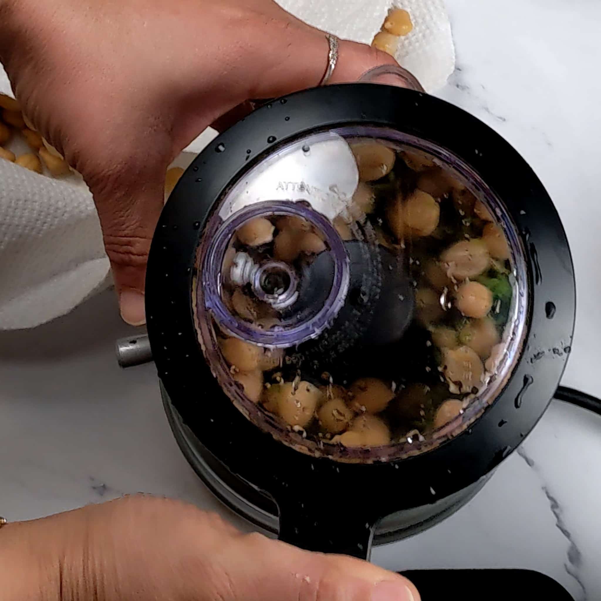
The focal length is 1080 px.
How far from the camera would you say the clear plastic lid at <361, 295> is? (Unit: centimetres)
Around 28.6 cm
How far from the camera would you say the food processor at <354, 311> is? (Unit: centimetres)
Around 28.5 cm
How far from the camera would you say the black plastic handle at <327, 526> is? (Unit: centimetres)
Around 27.2 cm
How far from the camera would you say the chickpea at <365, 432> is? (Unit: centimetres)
Around 28.0 cm
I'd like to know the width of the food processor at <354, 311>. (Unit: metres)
Around 0.126 m
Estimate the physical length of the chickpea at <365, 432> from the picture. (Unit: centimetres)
Around 1.5 cm
